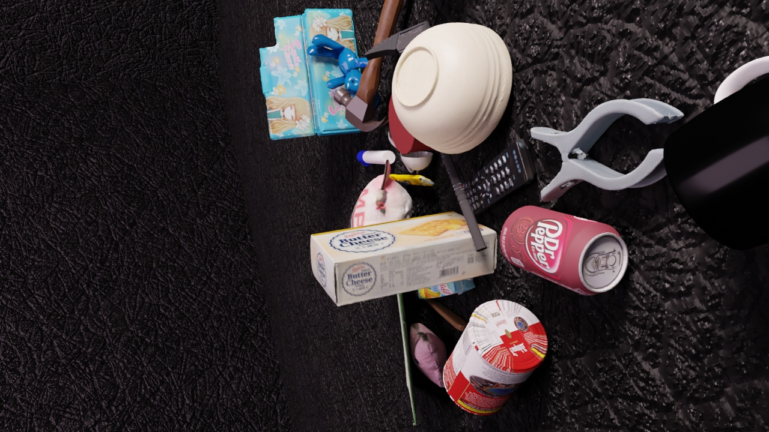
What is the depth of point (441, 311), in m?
0.822
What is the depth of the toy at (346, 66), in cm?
97.3
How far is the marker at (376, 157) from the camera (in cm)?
98.3
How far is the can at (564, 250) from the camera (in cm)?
50.9
